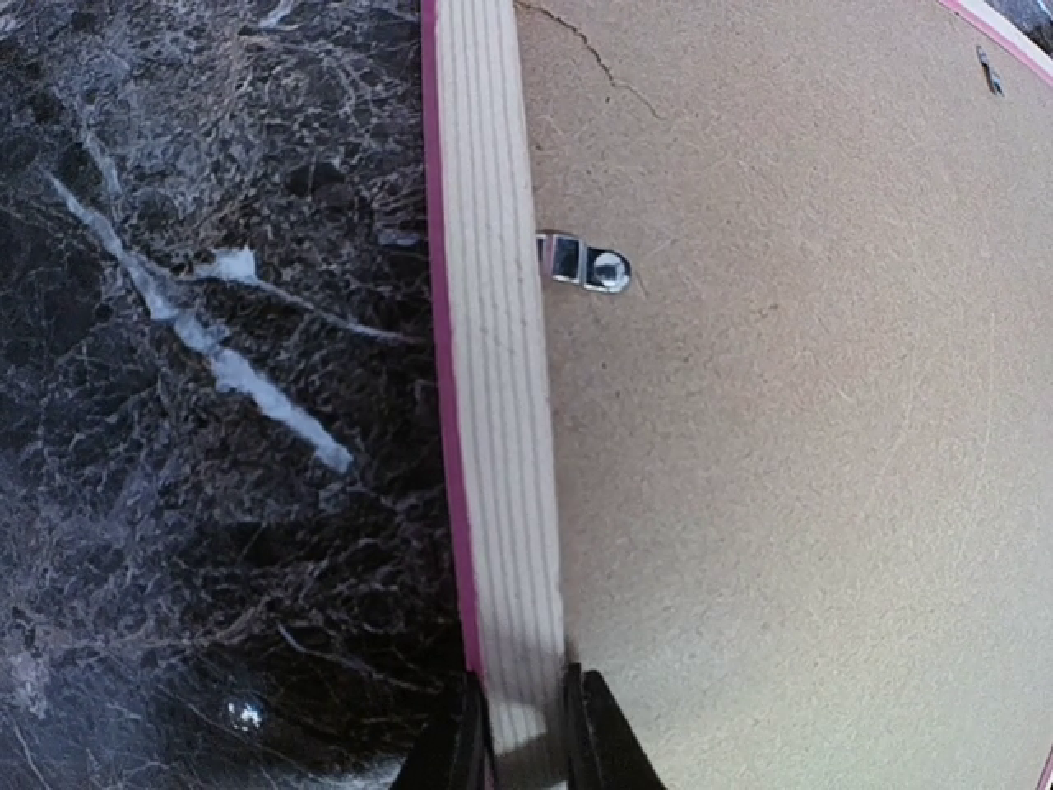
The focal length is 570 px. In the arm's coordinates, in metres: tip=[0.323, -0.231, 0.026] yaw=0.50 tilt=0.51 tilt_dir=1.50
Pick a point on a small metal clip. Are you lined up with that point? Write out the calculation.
Small metal clip: pixel (568, 259)
Going straight down, the gripper lands at: (512, 675)
Error right in the picture ≈ 0.011 m
Error up in the picture ≈ 0.080 m
Picture right, in the arm's axes = (cos(yaw), sin(yaw)) = (cos(0.50), sin(0.50)) = (0.878, 0.479)
Picture up, in the arm's axes = (-sin(yaw), cos(yaw)) = (-0.479, 0.878)
Move = error right * picture right + error up * picture up = 0.011 * (0.878, 0.479) + 0.080 * (-0.479, 0.878) = (-0.029, 0.076) m
Goal = tip + move = (0.323, -0.231) + (-0.029, 0.076) = (0.294, -0.155) m
Length of the move = sqrt((-0.029)^2 + 0.076^2) = 0.081 m
Lined up (within 0.02 m)? 0.081 >= 0.02, so no
